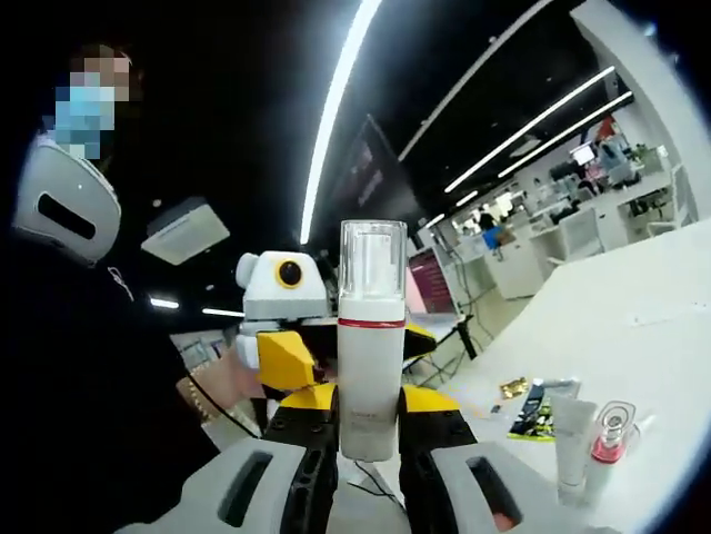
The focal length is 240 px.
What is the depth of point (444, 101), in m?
2.278
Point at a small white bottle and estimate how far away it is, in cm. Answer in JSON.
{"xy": [371, 272], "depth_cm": 9.2}
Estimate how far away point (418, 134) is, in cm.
295.8
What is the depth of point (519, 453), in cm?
24.2
